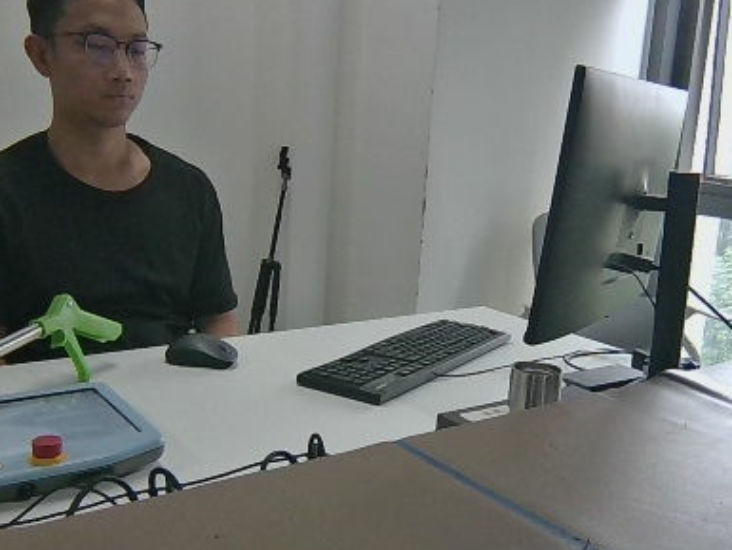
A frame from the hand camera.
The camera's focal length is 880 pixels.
- Quick one: depth of the spot at pixel column 679, row 330? Use centimeters.
= 115.8
- Tell me the distance from the camera to the spot at pixel column 42, row 292. Use centimeters.
= 128.8
- depth from camera for the operator at column 78, row 217
Use centimeters.
= 132.1
- Measured from the camera, is the spot at pixel column 628, row 434 farther than the spot at pixel column 232, row 533? Write 1 for yes and 0 for no.
= 1
- Quick one: depth of the spot at pixel column 540, row 320? Use centimeters.
= 100.0
- Estimate the distance between the camera and the spot at pixel column 82, row 311. Use centimeters.
= 120.4
